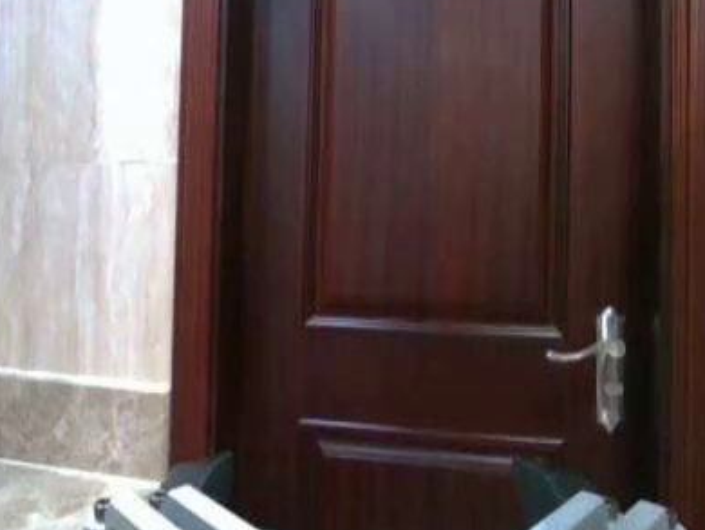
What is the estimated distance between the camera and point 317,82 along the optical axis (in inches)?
42.07

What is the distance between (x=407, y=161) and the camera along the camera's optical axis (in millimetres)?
1032

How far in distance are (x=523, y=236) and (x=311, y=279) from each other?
37.0 cm

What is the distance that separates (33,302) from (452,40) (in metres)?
0.83

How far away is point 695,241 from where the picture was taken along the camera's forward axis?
0.83m

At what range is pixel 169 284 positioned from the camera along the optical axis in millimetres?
1020

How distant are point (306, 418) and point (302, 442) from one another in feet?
0.11

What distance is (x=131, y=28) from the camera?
3.435 feet

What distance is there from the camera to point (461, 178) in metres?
1.01

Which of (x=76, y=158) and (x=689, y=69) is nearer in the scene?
(x=689, y=69)

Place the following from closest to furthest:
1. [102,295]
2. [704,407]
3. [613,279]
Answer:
[704,407]
[613,279]
[102,295]

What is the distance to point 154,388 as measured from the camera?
100.5 centimetres

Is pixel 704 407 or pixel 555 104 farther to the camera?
pixel 555 104

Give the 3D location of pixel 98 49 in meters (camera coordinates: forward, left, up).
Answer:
(1.056, 0.461, 0.292)

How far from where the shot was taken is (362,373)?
103.3 cm

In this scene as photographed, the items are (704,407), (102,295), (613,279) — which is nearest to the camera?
(704,407)

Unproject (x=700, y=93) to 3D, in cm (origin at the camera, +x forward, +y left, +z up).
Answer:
(83.9, -49.3, 18.3)

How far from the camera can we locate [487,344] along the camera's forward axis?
0.99m

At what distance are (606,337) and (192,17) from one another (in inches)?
31.13

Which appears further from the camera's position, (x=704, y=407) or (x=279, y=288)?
(x=279, y=288)

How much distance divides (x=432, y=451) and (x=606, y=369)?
0.30 metres

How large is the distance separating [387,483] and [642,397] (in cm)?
42.6

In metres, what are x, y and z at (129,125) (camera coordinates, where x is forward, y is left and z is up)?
(1.042, 0.400, 0.186)
